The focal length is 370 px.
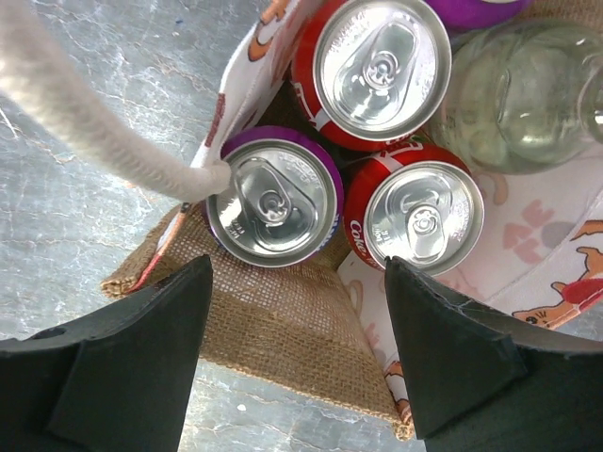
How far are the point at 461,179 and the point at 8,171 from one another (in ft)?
0.95

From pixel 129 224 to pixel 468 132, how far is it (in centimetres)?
23.2

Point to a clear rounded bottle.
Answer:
[522,89]

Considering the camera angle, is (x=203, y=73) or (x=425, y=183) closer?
(x=425, y=183)

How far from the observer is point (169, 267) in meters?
0.14

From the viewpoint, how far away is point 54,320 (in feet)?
0.95

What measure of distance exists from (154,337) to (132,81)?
20.6 centimetres

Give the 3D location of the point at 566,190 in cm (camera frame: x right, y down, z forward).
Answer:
(11.7, -1.6, 16.0)

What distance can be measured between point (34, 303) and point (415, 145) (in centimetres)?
30.2

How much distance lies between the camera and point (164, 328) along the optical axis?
0.10 meters

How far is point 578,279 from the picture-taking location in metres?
0.15

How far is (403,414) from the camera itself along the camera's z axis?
137mm

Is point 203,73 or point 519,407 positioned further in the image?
point 203,73

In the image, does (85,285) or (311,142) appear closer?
(311,142)

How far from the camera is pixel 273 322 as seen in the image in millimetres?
153

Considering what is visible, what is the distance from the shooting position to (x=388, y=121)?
0.477ft

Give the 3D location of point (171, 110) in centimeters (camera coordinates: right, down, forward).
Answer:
(-8.8, -7.9, 24.7)

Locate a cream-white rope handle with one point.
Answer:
[94,114]

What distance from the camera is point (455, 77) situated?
15.2 cm

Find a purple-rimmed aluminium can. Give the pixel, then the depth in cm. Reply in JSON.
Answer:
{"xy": [274, 202], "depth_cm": 15.2}
